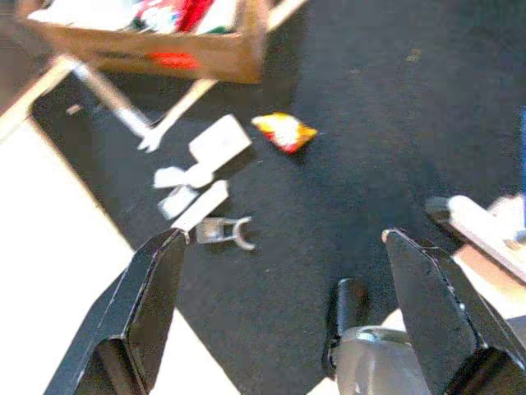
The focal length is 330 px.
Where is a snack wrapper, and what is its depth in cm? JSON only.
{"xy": [283, 132], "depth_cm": 68.1}
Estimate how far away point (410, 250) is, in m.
0.10
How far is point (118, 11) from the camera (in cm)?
72.7
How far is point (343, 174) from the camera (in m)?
0.69
